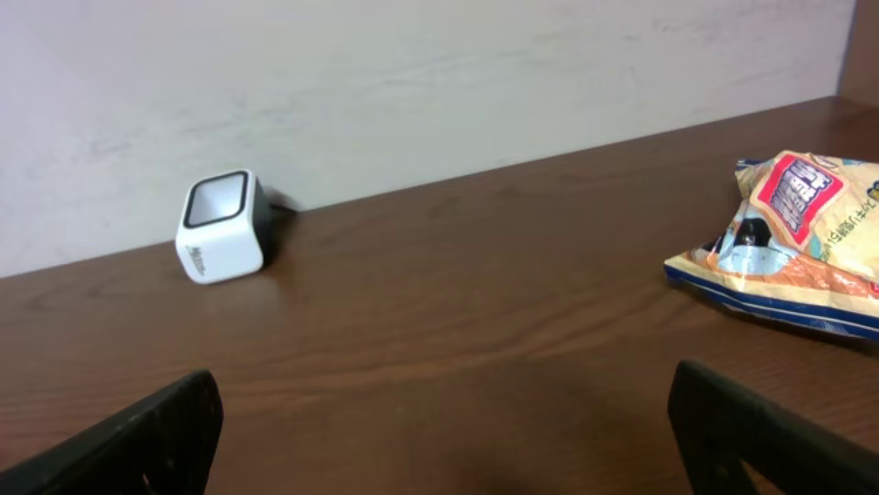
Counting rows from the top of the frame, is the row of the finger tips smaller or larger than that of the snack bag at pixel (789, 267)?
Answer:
larger
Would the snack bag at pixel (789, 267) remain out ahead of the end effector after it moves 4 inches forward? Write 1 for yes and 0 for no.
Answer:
1
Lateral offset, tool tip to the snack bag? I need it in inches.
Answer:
8.5 to the right
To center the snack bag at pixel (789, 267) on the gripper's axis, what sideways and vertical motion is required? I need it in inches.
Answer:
8.5 to the right / 2.1 down
